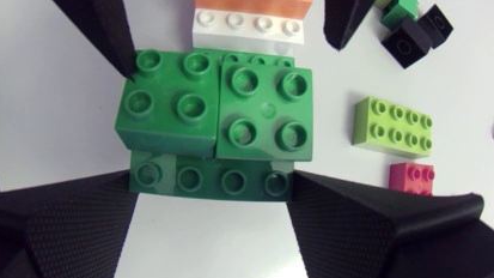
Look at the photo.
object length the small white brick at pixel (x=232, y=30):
62 millimetres
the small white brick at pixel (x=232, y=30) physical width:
22 millimetres
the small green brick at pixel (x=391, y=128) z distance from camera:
153 millimetres
